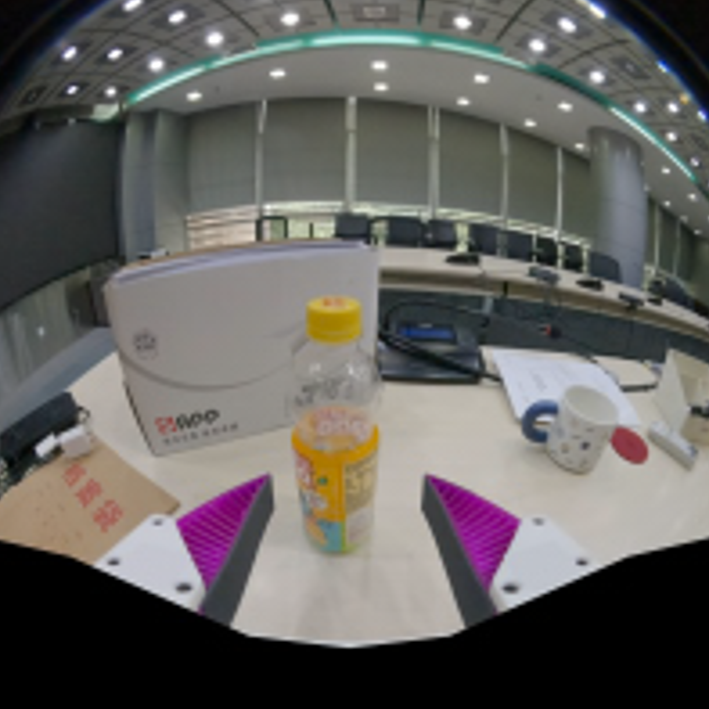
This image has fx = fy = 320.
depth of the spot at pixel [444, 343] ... 55 cm
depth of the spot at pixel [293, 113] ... 375 cm
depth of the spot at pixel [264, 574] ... 21 cm
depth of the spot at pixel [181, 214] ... 404 cm
